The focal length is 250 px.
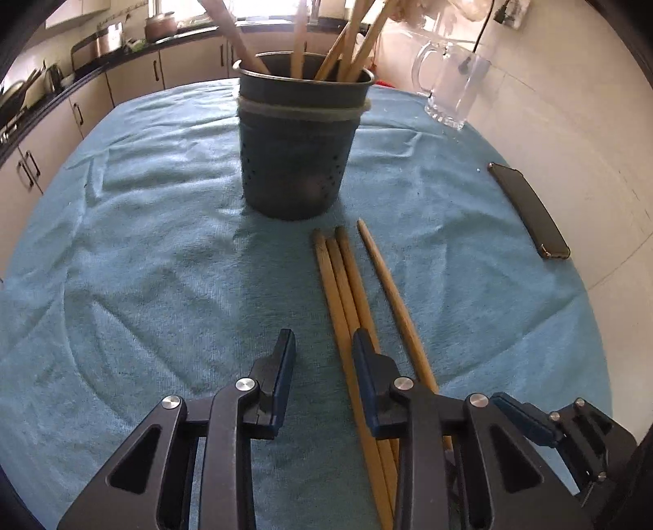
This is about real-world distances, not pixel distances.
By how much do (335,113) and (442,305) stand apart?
135mm

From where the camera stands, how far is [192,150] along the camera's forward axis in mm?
206

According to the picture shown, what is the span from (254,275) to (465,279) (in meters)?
0.152

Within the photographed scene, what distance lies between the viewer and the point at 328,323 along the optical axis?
0.140 m

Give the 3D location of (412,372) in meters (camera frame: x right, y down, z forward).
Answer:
(0.050, 0.058, 0.130)

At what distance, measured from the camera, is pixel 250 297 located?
141 millimetres

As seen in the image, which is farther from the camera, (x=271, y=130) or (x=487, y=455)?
(x=271, y=130)

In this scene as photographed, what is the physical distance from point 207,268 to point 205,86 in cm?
39.1

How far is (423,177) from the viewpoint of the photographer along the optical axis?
0.230 meters

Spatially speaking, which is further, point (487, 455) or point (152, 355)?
point (152, 355)

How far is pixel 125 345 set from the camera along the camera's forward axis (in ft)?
0.361

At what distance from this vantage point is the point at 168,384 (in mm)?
106

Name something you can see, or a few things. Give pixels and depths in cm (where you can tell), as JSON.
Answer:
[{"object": "dark perforated utensil holder", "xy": [300, 151], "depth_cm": 12.5}, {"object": "glass mug", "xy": [453, 90]}, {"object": "single chopstick", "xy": [392, 294], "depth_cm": 15.1}, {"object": "blue towel", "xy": [143, 265], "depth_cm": 13.8}, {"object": "phone", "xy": [529, 210], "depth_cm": 23.7}]

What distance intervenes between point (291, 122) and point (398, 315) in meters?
0.122

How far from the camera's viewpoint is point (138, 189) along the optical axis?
172 mm

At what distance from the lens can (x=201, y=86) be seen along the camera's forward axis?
315mm

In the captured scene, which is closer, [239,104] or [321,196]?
[239,104]

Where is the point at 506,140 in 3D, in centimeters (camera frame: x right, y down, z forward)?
(40.9, -29.5, 39.5)
